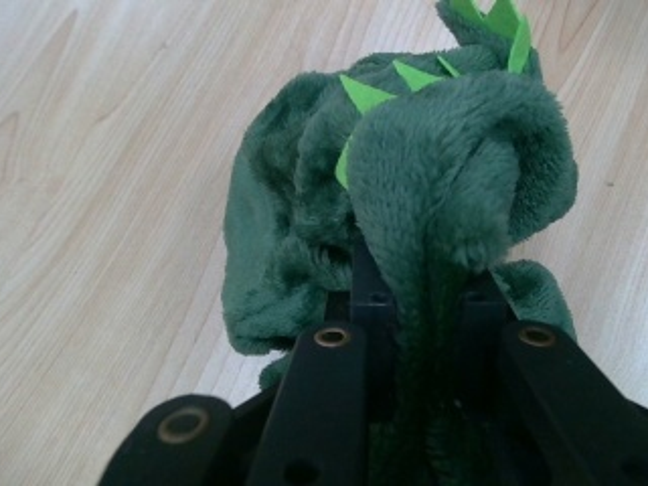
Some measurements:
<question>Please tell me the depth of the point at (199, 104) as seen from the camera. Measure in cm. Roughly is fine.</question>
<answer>Somewhere near 26 cm.</answer>
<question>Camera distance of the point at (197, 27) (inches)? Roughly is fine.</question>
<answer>Roughly 10 in from the viewpoint.</answer>
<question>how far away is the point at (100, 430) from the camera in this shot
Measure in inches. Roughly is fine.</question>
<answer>I'd say 9 in.</answer>
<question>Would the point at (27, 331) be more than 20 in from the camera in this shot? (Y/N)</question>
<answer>N</answer>
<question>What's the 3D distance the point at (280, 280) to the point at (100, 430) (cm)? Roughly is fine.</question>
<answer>They're about 17 cm apart.</answer>
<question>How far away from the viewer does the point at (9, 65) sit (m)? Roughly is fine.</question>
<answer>Somewhere near 0.28 m.</answer>
